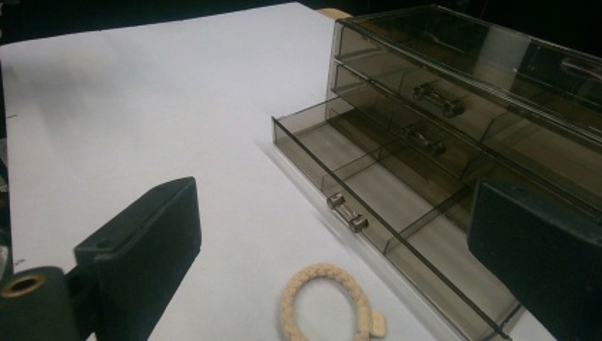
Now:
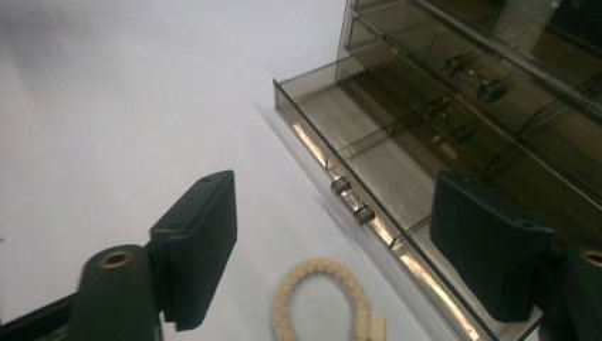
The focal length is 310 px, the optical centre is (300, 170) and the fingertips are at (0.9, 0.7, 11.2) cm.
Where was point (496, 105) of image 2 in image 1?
[459, 119]
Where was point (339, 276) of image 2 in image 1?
[339, 278]
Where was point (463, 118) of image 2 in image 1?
[436, 136]
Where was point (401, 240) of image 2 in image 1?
[393, 241]
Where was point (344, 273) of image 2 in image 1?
[343, 275]
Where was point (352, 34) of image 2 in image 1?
[338, 78]
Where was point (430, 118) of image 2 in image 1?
[408, 138]
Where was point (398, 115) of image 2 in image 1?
[382, 142]
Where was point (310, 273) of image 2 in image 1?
[312, 277]
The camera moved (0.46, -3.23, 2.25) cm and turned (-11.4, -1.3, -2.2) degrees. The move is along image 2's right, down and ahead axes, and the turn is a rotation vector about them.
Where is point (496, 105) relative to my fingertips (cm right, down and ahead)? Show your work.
Match in image 1: (459, 119)
Lens distortion: small
Without the rotation = (459, 119) rotated by (11.4, 1.3, 2.2) degrees = (480, 58)
Parallax in y = 58 - 105 = -47 px
Pixels from centre = 58 - 170 = -112 px
Depth = (focal length * move down - pixels from centre * move ahead) / parallax = (310 * (-3.23) - (-112) * 2.25) / (-47) = (-1001.3 - (-252)) / (-47) = -749.3 / (-47) = 15.9 cm
Right of the camera = (x - centre x) * depth / focal length = (496 - 300) * 15.9 / 310 = 10.1 cm
Down from the camera = (y - centre y) * depth / focal length = (105 - 170) * 15.9 / 310 = -3.3 cm
Offset = (right, down, depth) - fingertips = (10.1, -3.3, 15.9) - (0.9, 0.7, 11.2) = (9.2, -4.0, 4.7) cm
Would closing now pinch that exact spot? no
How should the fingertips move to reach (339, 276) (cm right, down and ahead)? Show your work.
Match in image 1: (339, 278)
Lens distortion: small
Without the rotation = (339, 278) rotated by (11.4, 1.3, 2.2) degrees = (341, 214)
Parallax in y = 214 - 276 = -62 px
Pixels from centre = 214 - 170 = 44 px
Depth = (focal length * move down - pixels from centre * move ahead) / parallax = (310 * (-3.23) - 44 * 2.25) / (-62) = (-1001.3 - 99) / (-62) = -1100.3 / (-62) = 17.7 cm
Right of the camera = (x - centre x) * depth / focal length = (339 - 300) * 17.7 / 310 = 2.2 cm
Down from the camera = (y - centre y) * depth / focal length = (276 - 170) * 17.7 / 310 = 6.1 cm
Offset = (right, down, depth) - fingertips = (2.2, 6.1, 17.7) - (0.9, 0.7, 11.2) = (1.3, 5.4, 6.5) cm
Would closing now pinch that exact spot? no
